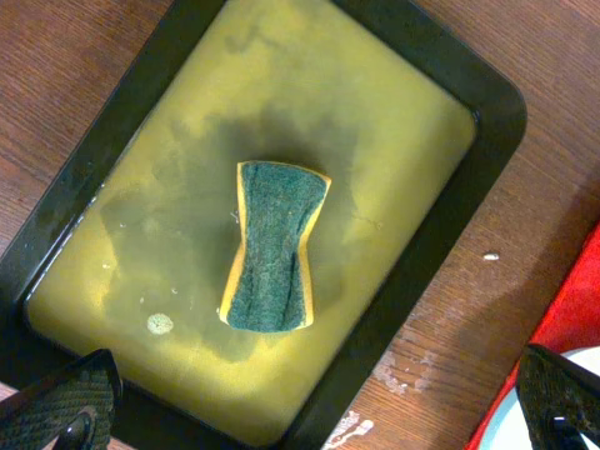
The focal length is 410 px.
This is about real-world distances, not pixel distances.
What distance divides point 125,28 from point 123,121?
0.06 meters

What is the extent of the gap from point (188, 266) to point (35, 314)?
87 millimetres

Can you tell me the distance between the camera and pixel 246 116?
240mm

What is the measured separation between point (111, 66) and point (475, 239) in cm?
24.6

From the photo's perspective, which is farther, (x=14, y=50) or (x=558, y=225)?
(x=558, y=225)

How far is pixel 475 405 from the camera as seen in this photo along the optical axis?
0.27 metres

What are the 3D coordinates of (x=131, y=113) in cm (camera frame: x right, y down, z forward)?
(-8.8, -5.9, 21.7)

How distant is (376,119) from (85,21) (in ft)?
0.57

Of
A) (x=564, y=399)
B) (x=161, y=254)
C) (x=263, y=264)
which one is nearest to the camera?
(x=564, y=399)

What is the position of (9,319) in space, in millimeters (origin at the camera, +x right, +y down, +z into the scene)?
(-154, 50, 222)

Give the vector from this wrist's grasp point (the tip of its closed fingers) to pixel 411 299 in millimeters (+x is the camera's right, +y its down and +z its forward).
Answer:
(58, 7, 127)

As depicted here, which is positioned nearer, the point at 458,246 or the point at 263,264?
the point at 263,264

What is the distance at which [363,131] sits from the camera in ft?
0.81

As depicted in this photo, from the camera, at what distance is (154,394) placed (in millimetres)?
245

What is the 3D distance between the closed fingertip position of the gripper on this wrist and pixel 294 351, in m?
0.16

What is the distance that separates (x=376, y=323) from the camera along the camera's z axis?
0.783 feet

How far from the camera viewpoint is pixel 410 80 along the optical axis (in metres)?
0.25

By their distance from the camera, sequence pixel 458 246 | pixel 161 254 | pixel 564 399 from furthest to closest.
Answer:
pixel 458 246
pixel 161 254
pixel 564 399

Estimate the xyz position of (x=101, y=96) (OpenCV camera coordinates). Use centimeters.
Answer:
(-11.1, -7.2, 23.3)

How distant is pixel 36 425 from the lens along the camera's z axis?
0.07 meters

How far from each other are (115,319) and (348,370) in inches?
5.44

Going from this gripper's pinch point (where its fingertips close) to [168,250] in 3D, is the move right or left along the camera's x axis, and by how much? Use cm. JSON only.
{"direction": "left", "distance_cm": 8.0}

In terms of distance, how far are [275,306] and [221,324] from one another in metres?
0.05

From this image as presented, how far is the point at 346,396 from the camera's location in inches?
8.78

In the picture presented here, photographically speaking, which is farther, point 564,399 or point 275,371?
point 275,371

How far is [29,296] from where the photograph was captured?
231 mm

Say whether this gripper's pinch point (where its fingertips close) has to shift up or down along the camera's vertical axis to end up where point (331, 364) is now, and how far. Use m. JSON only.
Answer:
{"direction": "down", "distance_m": 0.054}
